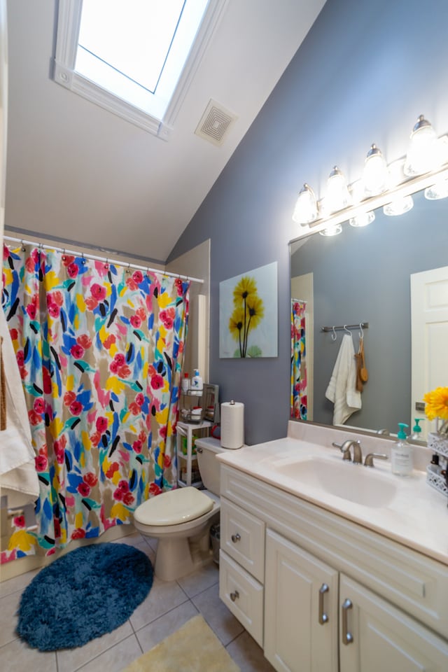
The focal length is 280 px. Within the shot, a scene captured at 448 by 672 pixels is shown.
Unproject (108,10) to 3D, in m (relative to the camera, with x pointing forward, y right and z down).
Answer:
(1.48, -0.61, -1.72)

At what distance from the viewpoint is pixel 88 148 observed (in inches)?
72.0

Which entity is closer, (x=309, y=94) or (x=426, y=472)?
(x=426, y=472)

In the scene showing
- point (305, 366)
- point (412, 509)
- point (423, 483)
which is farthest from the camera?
point (305, 366)

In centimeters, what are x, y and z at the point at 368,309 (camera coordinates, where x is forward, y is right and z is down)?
(124, 64, -12)

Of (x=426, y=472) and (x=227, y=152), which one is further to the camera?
(x=227, y=152)

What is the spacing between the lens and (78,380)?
180 cm

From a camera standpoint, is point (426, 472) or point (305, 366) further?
point (305, 366)

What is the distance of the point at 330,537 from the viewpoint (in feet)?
2.64

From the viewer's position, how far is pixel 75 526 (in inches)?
69.7

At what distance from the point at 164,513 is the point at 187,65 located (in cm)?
248

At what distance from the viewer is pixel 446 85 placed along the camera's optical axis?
1.03 meters

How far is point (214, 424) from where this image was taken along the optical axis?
6.59ft

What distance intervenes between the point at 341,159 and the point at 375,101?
9.4 inches

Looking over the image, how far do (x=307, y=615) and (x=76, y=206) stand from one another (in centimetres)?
261

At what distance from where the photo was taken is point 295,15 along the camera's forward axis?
1495mm

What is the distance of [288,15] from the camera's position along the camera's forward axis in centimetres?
149

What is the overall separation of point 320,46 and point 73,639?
3084 millimetres

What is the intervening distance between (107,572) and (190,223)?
2.54 m

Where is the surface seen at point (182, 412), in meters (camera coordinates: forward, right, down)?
(2.13, -0.32, 0.58)

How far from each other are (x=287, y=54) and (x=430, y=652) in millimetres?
2535

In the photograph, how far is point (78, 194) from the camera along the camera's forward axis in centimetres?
205

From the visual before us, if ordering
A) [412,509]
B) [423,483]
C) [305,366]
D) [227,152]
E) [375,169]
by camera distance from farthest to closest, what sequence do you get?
[227,152], [305,366], [375,169], [423,483], [412,509]
